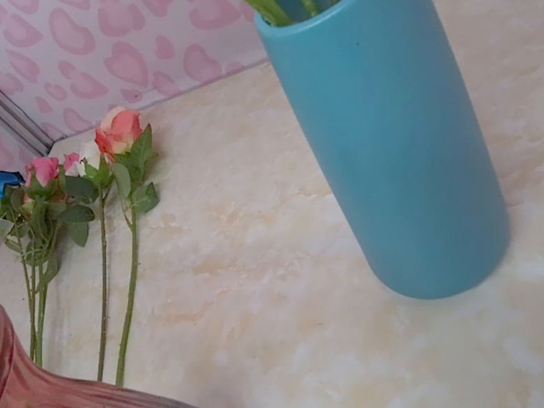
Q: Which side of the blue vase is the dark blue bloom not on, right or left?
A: Right.
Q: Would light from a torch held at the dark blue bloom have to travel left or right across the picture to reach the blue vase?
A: Right.
